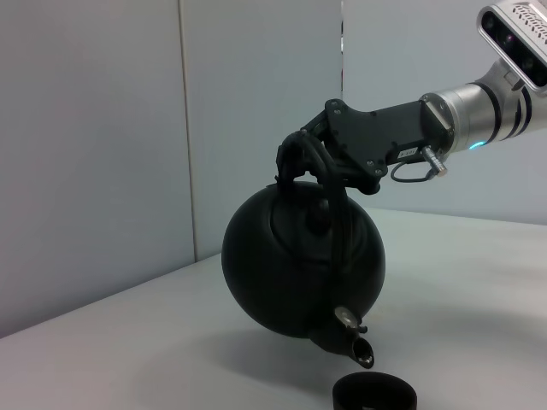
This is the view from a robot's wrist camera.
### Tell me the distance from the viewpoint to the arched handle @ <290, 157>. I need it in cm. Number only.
37.7

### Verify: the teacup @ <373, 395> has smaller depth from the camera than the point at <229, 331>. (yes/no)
Yes.

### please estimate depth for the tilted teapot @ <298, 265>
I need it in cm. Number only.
35.5

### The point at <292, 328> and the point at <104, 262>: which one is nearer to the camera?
point at <292, 328>

